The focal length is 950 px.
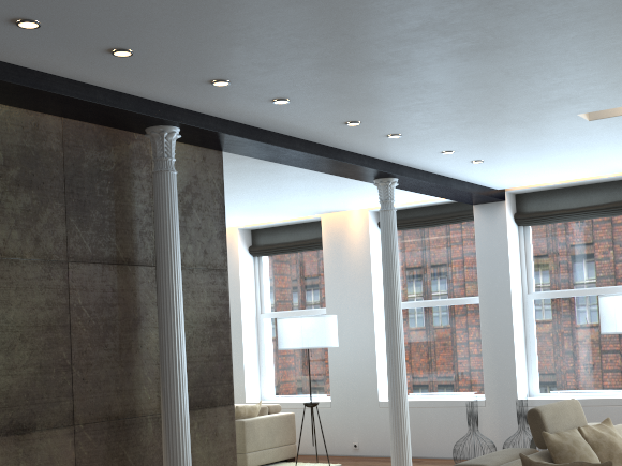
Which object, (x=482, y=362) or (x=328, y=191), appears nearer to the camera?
(x=328, y=191)

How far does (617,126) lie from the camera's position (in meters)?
7.48

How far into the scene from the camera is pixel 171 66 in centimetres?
537

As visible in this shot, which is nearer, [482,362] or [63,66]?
[63,66]

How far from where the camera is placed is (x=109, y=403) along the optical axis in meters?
6.04

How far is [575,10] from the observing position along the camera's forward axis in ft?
15.5

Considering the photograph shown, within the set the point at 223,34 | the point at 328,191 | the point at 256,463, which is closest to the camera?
the point at 223,34

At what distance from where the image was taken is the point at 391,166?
8527mm

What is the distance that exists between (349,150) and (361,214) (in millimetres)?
3803

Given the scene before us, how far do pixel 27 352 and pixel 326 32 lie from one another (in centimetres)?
253

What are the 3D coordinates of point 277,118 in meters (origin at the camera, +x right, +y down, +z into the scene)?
(-0.23, -0.79, 6.68)

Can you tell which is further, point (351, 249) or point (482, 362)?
point (351, 249)

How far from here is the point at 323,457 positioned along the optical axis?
11.5 metres

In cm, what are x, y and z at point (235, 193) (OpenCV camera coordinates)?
(-77, -40, 984)

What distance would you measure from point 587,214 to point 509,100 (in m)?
4.24

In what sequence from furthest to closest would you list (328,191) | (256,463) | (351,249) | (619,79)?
(351,249)
(256,463)
(328,191)
(619,79)

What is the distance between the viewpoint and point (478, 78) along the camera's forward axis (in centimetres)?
589

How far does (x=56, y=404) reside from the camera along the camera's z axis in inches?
224

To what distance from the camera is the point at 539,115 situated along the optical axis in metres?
6.95

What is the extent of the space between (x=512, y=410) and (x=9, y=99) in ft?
22.5

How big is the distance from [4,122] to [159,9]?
164 centimetres

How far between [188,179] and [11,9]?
2632 millimetres

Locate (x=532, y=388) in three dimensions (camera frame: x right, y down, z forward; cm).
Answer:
(251, 176, 1061)
